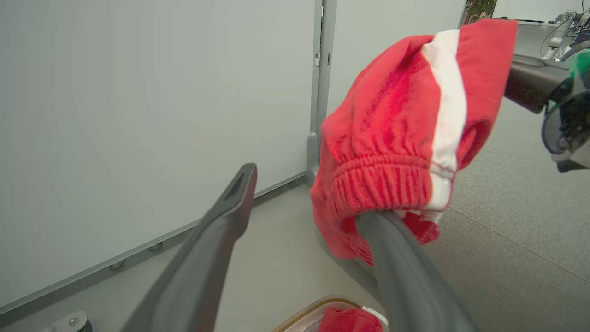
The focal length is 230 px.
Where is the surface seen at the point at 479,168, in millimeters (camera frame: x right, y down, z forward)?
(343, 18, 410)

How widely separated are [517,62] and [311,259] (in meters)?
0.623

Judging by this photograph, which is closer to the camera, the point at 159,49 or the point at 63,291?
the point at 159,49

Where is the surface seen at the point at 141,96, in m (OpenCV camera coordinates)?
(-0.317, -0.128, 0.451)

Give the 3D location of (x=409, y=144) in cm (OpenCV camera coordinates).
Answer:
(4.5, -0.6, 8.8)

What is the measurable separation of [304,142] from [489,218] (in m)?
0.570

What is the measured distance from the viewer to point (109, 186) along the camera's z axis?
481mm

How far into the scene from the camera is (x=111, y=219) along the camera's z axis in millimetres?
510

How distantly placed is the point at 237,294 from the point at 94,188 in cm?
40.9

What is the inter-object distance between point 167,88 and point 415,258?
0.546 meters

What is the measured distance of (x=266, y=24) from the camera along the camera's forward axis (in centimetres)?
55.1

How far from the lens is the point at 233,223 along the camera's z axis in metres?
0.076

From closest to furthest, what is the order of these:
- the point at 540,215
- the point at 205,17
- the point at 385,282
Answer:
the point at 385,282
the point at 540,215
the point at 205,17

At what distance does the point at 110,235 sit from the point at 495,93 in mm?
722

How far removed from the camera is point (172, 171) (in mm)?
559

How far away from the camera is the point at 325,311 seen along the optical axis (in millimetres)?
408

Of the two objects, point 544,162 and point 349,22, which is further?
point 349,22

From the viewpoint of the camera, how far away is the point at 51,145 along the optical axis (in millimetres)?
388

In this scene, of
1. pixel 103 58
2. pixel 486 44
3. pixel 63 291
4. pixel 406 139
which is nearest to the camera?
pixel 406 139

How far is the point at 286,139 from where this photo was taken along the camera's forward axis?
2.473 feet

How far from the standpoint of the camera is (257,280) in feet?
1.922

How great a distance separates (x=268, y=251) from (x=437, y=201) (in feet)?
2.128
